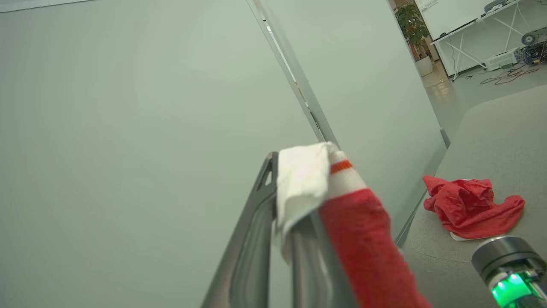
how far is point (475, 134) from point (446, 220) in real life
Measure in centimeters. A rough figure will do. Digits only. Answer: 55
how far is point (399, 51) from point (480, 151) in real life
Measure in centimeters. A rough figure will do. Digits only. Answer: 80
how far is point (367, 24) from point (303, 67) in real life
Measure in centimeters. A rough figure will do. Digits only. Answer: 59
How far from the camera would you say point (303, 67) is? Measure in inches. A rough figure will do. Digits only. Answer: 30
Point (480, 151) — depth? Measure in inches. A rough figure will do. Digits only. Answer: 26
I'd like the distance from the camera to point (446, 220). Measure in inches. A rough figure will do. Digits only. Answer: 18
